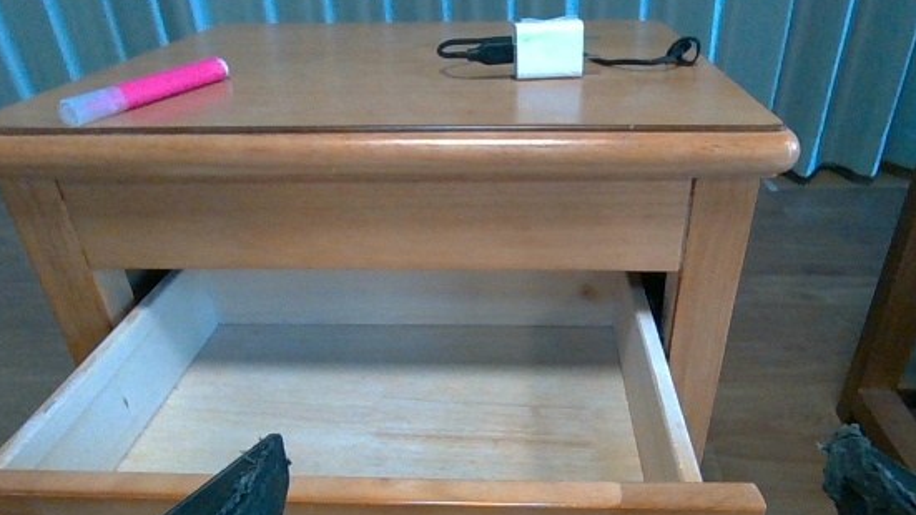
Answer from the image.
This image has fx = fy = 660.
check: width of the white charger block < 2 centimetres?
nope
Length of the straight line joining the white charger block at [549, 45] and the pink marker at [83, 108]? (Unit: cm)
28.7
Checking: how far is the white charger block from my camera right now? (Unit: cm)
44.5
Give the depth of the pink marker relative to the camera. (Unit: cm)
37.1
